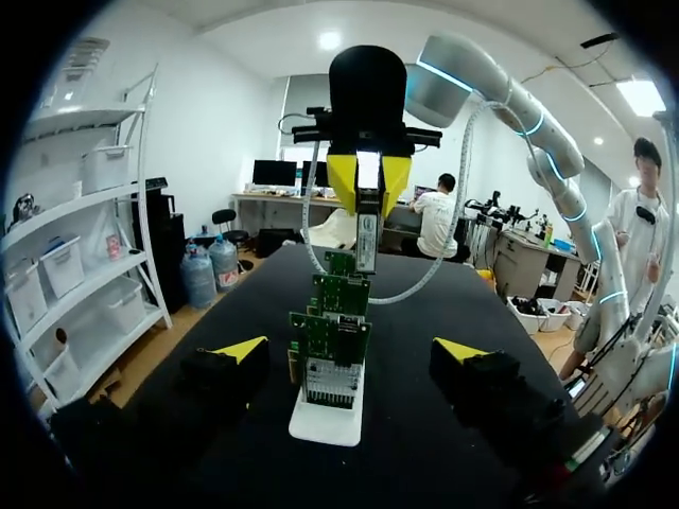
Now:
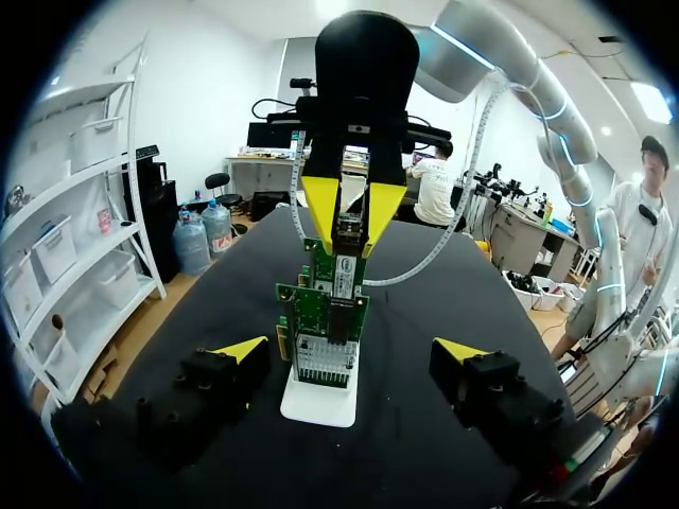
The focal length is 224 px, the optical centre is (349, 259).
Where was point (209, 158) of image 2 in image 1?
[215, 196]
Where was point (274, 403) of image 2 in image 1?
[283, 424]
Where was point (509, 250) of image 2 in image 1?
[513, 276]
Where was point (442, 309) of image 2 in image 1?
[445, 334]
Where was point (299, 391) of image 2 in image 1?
[307, 412]
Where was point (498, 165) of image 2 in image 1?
[497, 193]
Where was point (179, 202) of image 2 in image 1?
[187, 235]
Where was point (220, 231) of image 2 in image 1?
[226, 266]
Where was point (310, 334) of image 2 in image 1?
[318, 358]
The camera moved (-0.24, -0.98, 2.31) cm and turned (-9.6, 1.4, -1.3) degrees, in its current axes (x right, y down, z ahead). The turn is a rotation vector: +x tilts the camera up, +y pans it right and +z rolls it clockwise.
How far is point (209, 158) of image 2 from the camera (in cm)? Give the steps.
In image 1: (215, 196)
Lens distortion: too large to triangulate
Estimated depth ~ 189.6 cm
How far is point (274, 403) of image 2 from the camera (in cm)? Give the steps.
In image 1: (283, 424)
Lens distortion: too large to triangulate
Estimated depth ~ 19.7 cm
